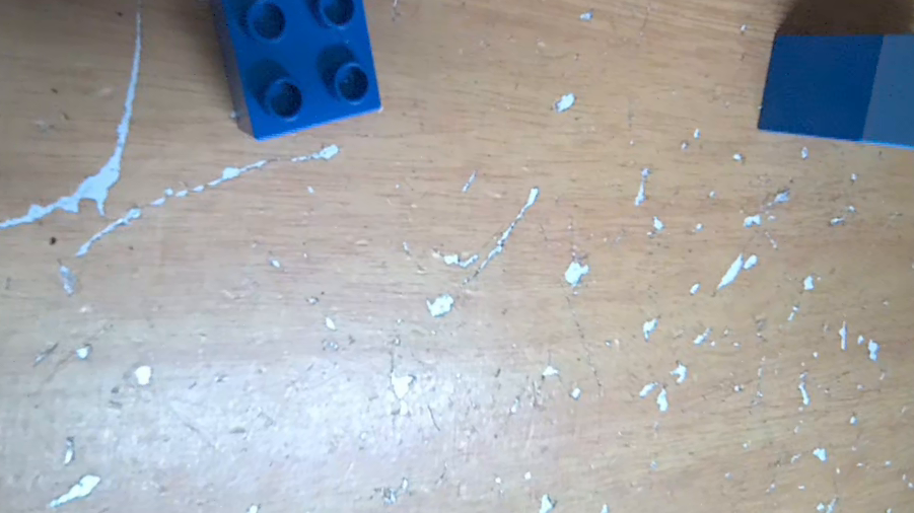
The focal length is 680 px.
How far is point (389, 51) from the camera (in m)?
0.186
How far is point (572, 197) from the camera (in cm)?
22.3
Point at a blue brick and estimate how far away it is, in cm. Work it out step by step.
Location: (294, 35)
Endpoints: (226, 68), (368, 39)
Span in the image = sqrt((368 - 226)**2 + (68 - 39)**2) = 145 px
Actual span ~ 3.3 cm
Depth = focal length * actual span / span in the image = 680 * 3.3 / 145 = 15.5 cm
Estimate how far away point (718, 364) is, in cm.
27.0
